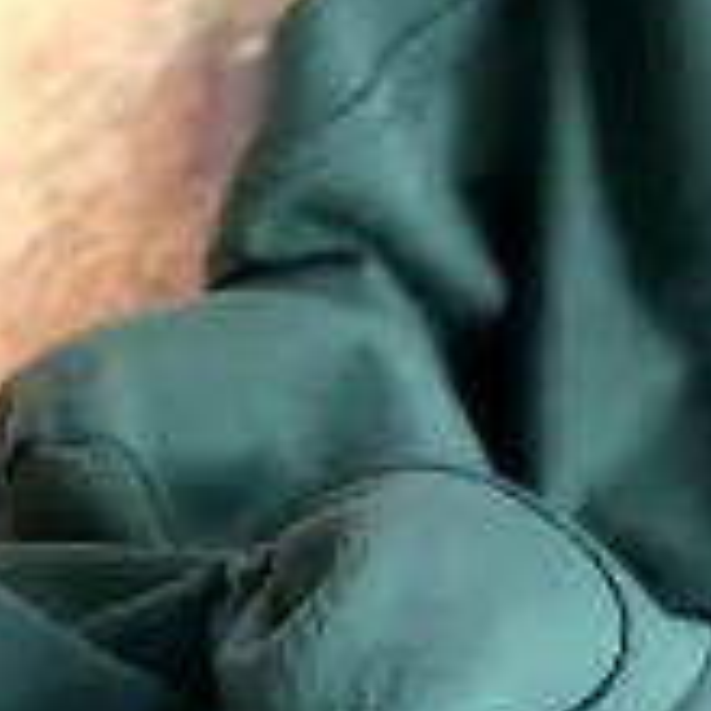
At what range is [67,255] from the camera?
0.955 ft

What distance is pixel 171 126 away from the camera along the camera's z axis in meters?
0.295

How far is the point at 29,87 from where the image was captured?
27.5 centimetres

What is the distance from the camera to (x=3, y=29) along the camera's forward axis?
10.54 inches

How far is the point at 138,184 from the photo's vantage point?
0.969 feet

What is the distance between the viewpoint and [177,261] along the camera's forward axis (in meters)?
0.306

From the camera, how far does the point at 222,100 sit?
0.300m

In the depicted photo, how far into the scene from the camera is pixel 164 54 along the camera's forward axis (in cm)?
29.0

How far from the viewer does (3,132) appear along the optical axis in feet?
0.901
